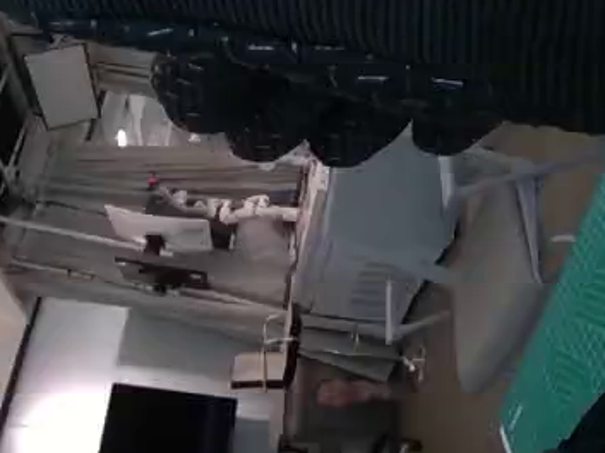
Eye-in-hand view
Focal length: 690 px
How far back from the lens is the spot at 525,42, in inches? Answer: 2.6in.
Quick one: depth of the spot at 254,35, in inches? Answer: It's 3.0in away.
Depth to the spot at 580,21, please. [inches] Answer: 2.5in.
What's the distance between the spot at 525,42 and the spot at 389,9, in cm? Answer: About 1.3cm.
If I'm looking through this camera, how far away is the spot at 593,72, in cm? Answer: The camera is 6.6cm from the spot at 593,72.
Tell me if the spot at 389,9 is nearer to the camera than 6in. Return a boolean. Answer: true
